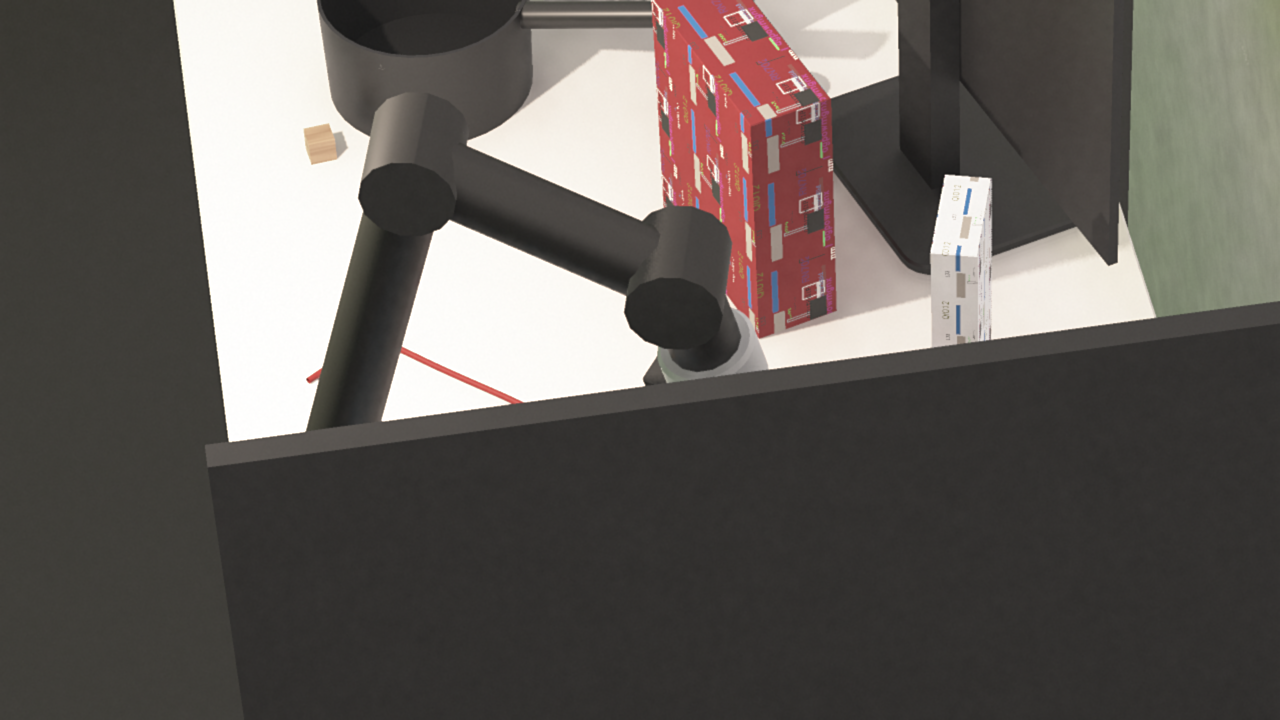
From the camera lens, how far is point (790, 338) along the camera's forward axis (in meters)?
3.946

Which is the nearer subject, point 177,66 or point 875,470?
point 875,470

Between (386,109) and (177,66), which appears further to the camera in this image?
(177,66)

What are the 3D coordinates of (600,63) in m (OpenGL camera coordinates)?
(-0.032, 0.240, -4.192)

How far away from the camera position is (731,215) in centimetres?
390.8

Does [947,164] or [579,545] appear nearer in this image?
[579,545]

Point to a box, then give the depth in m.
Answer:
(749,154), 3.821 m

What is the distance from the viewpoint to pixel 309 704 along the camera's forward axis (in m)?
3.324

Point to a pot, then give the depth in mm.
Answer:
(449, 51), 4063 mm

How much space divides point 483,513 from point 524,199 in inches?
9.60

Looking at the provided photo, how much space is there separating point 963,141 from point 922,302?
0.587 feet

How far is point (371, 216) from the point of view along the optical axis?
133.12 inches

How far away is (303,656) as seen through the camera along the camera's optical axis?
10.804 feet

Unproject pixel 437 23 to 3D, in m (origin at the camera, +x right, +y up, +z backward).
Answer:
(-0.165, 0.275, -4.232)

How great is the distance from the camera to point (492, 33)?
4219 millimetres

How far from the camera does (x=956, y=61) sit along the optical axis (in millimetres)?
3969

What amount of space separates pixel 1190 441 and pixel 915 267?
733 millimetres

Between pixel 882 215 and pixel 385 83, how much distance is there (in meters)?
0.407

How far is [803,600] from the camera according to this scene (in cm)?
332.5
